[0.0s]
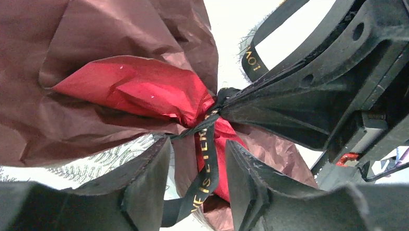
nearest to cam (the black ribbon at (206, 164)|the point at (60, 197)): The point at (60, 197)
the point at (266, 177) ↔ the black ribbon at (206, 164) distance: 8.9 centimetres
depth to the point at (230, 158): 11.6 centimetres
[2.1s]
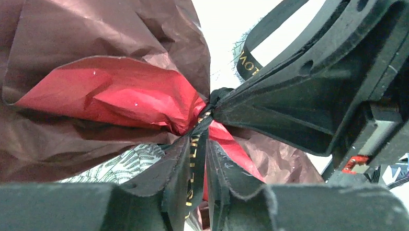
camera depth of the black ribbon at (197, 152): 15.2 centimetres
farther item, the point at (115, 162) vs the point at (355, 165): The point at (115, 162)
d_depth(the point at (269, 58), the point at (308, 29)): 17.0 centimetres
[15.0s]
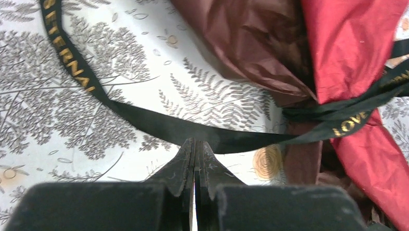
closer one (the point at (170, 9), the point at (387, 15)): The point at (387, 15)
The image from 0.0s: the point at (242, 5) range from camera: 29.3 centimetres
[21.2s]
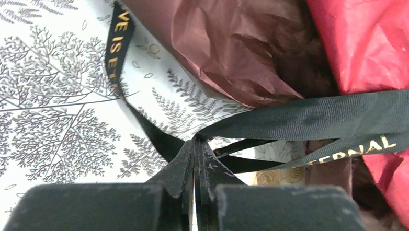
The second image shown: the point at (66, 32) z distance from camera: 14.1 centimetres
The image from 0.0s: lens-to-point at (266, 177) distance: 8.4 centimetres
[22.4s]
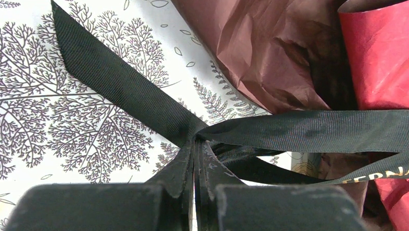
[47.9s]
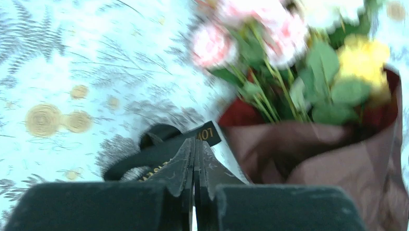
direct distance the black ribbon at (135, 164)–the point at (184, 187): 21.8 centimetres
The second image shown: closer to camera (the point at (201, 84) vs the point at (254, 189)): The point at (254, 189)
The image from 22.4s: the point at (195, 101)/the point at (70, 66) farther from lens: The point at (195, 101)
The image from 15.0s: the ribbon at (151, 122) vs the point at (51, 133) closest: The point at (51, 133)
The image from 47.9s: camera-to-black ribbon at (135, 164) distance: 27.2 centimetres
